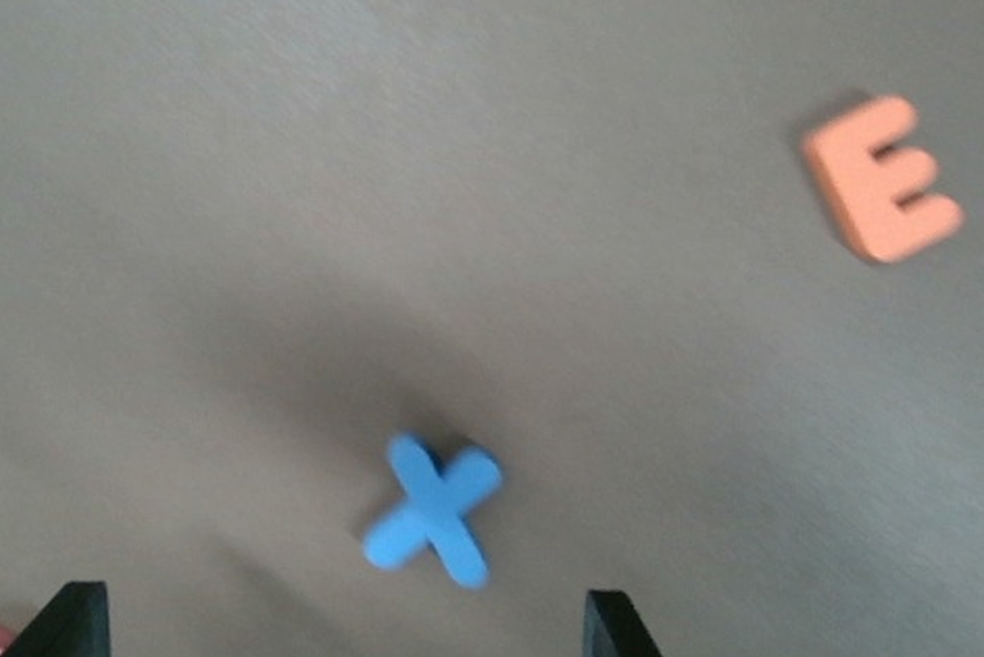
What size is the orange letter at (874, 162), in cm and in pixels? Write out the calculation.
Real size ≈ 3.3 cm
Endpoints: (849, 111), (918, 249)
Size in pixels = sqrt((918 - 849)^2 + (249 - 111)^2) = 154 px
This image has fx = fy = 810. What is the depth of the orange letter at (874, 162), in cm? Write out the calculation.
Distance from the camera = focal length * real size / size in pixels = 810 * 3.3 / 154 = 17.4 cm
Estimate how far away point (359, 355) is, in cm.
19.3
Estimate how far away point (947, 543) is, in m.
0.187
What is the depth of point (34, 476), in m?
0.204
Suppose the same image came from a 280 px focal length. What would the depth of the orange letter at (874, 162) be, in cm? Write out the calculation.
Distance from the camera = focal length * real size / size in pixels = 280 * 3.3 / 154 = 6.0 cm
